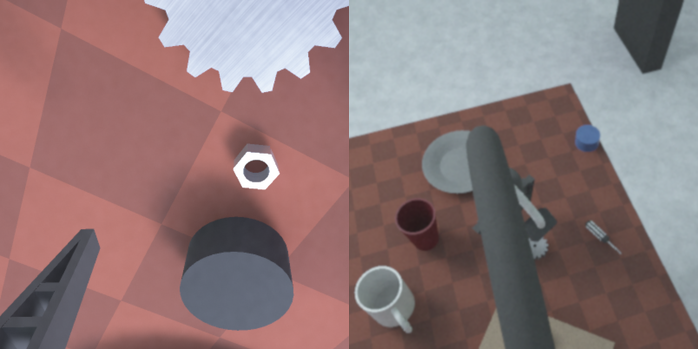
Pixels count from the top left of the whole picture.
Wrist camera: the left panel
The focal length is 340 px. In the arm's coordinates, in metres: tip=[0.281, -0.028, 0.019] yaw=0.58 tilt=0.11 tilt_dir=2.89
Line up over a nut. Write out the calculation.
Nut: at (256, 177)
Spot straight below the gripper: (258, 186)
Gap right in the image ≈ 0.000 m
Gap up in the image ≈ 0.001 m
Image right, in the arm's axes = (cos(yaw), sin(yaw)) = (cos(0.58), sin(0.58)) = (0.836, 0.548)
Image up, in the arm's axes = (-sin(yaw), cos(yaw)) = (-0.548, 0.836)
Move = gap right × image right + gap up × image up = 0.000 × (0.836, 0.548) + 0.001 × (-0.548, 0.836) = (-0.001, 0.001) m
Goal = tip + move = (0.281, -0.028) + (-0.001, 0.001) = (0.280, -0.027) m
Distance to move = √((-0.001)² + 0.001²) = 0.001 m
Lined up before the move (within 0.02 m)? 0.001 < 0.02, so yes
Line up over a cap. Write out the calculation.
Cap: at (237, 274)
Spot straight below the gripper: (258, 186)
Gap right in the image ≈ -0.006 m
Gap up in the image ≈ -0.028 m
Image right, in the arm's axes = (cos(yaw), sin(yaw)) = (cos(0.58), sin(0.58)) = (0.836, 0.548)
Image up, in the arm's axes = (-sin(yaw), cos(yaw)) = (-0.548, 0.836)
Move = gap right × image right + gap up × image up = -0.006 × (0.836, 0.548) + (-0.028) × (-0.548, 0.836) = (0.010, -0.027) m
Goal = tip + move = (0.281, -0.028) + (0.010, -0.027) = (0.291, -0.055) m
Distance to move = √(0.010² + (-0.027)²) = 0.029 m
Lined up before the move (within 0.02 m)? 0.029 ≥ 0.02, so no
